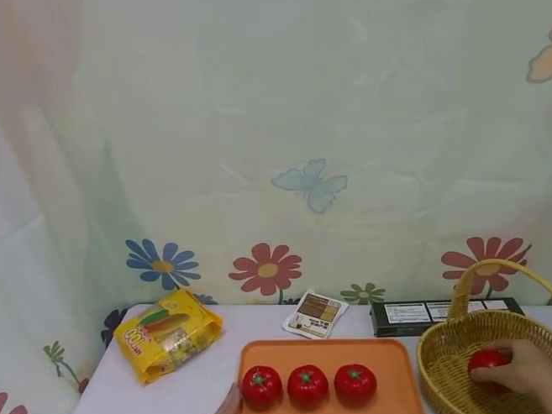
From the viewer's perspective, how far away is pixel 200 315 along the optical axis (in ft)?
2.56

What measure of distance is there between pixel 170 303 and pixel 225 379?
0.664ft

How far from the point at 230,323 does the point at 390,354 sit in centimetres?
32.2

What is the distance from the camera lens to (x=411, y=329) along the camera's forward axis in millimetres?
750

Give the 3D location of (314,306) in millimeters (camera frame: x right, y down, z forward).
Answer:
(81, 232, 835)

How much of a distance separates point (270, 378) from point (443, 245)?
1.327 feet

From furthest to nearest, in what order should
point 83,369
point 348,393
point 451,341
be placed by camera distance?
point 83,369 → point 451,341 → point 348,393

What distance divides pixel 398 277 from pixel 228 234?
354 mm

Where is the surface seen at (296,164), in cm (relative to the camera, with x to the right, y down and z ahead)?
(3.3, -7.7, 64.5)

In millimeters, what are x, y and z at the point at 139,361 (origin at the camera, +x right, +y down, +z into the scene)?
(-247, 310, 734)

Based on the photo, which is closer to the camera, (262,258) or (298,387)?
(298,387)

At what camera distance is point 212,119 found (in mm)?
602

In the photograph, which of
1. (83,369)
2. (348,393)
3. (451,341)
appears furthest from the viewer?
(83,369)

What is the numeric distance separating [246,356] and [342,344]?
182mm

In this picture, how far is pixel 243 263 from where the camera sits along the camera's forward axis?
2.615 ft

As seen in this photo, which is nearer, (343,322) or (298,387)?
(298,387)

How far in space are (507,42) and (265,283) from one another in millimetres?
625

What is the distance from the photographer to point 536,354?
523 millimetres

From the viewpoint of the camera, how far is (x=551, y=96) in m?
0.55

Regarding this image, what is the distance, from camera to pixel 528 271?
0.49m

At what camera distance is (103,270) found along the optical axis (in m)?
0.82

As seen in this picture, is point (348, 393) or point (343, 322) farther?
point (343, 322)

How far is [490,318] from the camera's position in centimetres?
70.4
